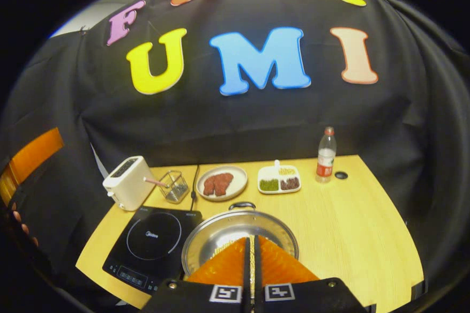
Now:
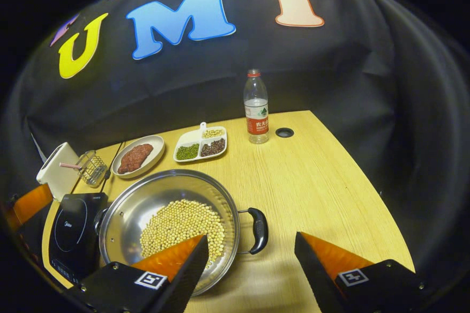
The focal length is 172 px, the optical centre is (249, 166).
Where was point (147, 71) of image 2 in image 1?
[232, 107]
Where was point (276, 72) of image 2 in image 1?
[339, 125]
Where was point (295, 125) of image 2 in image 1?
[348, 169]
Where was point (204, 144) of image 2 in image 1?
[282, 180]
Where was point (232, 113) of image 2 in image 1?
[300, 155]
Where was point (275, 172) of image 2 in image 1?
[337, 206]
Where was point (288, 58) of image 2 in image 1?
[349, 113]
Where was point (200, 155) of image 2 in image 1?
[280, 189]
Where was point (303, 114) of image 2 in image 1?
[354, 159]
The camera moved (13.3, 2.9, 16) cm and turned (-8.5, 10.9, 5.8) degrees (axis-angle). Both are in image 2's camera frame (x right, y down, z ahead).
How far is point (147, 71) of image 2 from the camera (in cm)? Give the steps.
In image 1: (232, 107)
Lens distortion: too large to triangulate
Depth ≈ 41.3 cm
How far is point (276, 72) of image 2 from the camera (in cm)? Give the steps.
In image 1: (339, 125)
Lens distortion: too large to triangulate
Depth ≈ 47.6 cm
